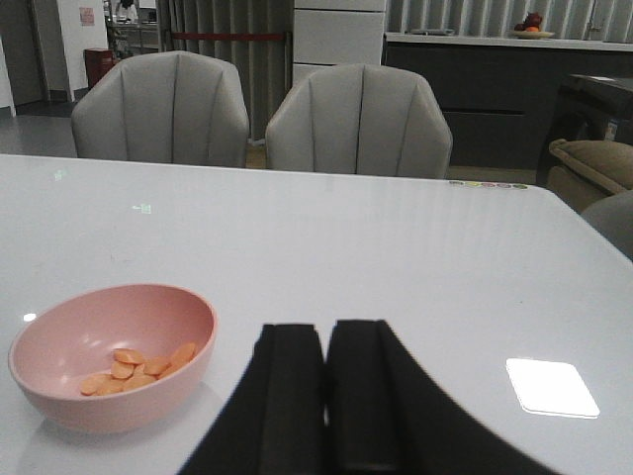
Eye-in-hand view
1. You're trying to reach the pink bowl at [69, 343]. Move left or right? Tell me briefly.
Going by the photo, left.
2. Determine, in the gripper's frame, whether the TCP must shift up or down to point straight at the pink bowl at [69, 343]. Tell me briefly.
You'd move down.
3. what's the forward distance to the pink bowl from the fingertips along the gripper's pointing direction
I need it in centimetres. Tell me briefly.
Estimated 20.4 centimeters.
